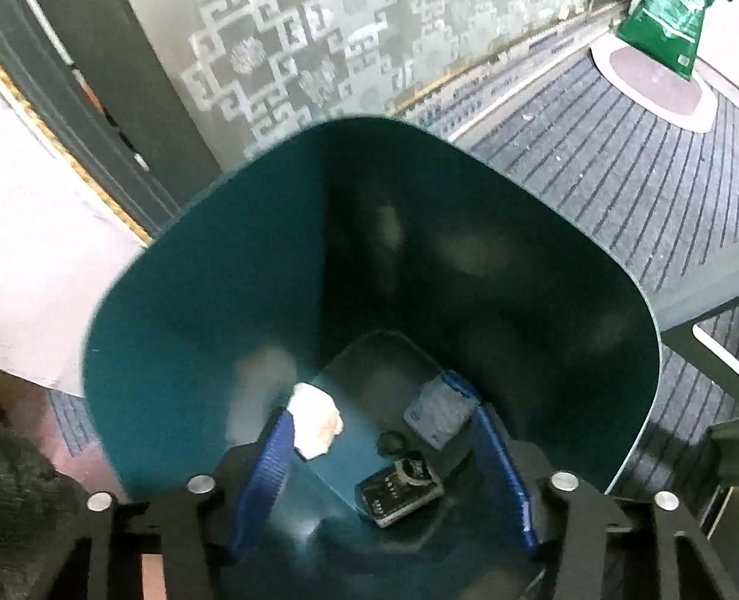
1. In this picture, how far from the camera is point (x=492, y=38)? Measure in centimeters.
41.8 centimeters
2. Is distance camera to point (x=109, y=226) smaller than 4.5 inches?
no
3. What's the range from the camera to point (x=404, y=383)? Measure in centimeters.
39.5 centimeters
